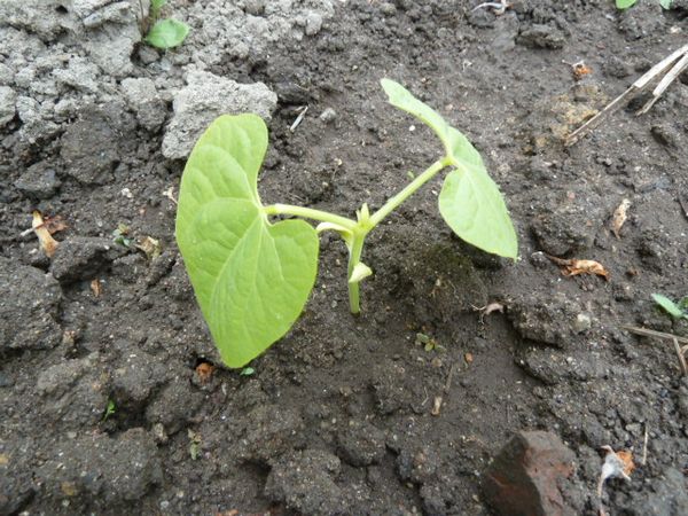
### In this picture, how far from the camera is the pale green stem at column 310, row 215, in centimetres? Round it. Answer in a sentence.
Looking through the camera, the pale green stem at column 310, row 215 is about 27 cm away.

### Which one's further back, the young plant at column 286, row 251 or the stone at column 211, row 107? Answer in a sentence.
Of the young plant at column 286, row 251 and the stone at column 211, row 107, the one farther from the camera is the stone.

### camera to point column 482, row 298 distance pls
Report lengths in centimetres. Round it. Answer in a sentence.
The camera is separated from point column 482, row 298 by 34 cm.

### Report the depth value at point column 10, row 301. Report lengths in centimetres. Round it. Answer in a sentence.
In camera coordinates, point column 10, row 301 has a depth of 32 cm.

